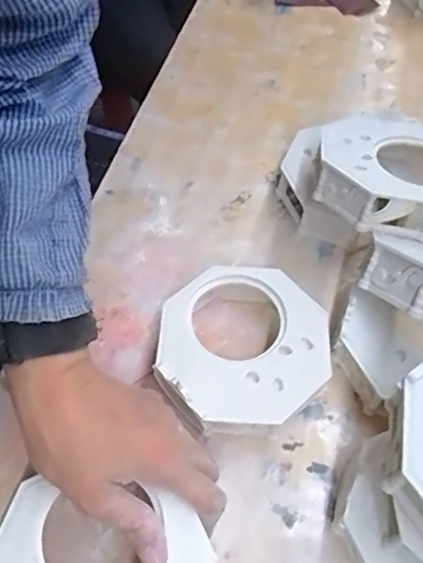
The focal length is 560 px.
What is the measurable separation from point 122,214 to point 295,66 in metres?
0.263

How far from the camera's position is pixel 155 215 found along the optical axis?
0.482m

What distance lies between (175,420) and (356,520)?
12.0 cm

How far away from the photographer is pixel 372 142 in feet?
1.377

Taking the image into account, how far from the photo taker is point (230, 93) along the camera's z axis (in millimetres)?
571

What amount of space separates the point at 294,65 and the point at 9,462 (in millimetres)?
467

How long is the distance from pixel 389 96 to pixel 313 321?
1.009 feet

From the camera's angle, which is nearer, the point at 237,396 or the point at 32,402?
the point at 32,402

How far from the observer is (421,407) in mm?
284

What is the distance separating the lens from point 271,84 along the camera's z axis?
1.873 ft

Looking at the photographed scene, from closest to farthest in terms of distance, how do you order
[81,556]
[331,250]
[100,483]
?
[100,483] < [81,556] < [331,250]

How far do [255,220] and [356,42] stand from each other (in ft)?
0.923

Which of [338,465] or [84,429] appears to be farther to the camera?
[338,465]

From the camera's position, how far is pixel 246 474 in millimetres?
366

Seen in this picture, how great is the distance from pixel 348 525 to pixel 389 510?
0.025 meters

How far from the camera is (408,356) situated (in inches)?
14.73

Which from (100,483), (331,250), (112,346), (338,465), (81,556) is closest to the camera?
(100,483)

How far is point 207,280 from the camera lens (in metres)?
0.409

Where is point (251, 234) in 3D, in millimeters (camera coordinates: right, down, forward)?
(34, -40, 473)

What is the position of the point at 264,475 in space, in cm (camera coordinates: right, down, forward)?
(3.5, 12.8, 36.6)

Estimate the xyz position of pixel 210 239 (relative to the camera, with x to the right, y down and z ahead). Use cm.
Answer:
(-0.1, -3.6, 47.2)

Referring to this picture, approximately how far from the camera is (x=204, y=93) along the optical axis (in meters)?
0.564

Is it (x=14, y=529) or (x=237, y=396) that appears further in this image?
(x=237, y=396)
